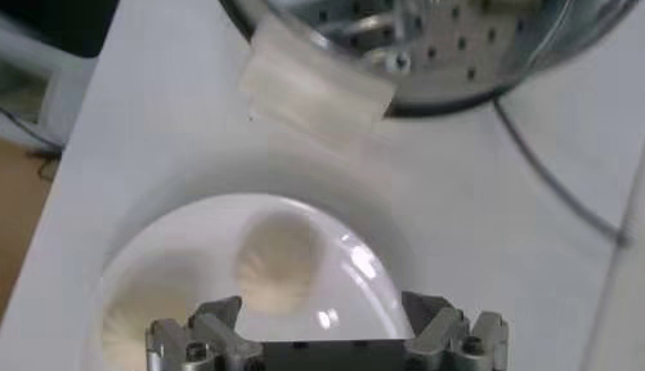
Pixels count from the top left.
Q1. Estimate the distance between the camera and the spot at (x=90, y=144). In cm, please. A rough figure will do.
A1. 41 centimetres.

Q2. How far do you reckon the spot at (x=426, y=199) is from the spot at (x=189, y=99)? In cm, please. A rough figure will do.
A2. 27 centimetres.

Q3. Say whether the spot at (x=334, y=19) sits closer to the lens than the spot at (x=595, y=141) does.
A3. Yes.

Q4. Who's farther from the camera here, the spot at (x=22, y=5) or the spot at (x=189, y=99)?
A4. The spot at (x=22, y=5).

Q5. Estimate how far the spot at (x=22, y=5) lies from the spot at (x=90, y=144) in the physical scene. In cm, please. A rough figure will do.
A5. 56 centimetres.

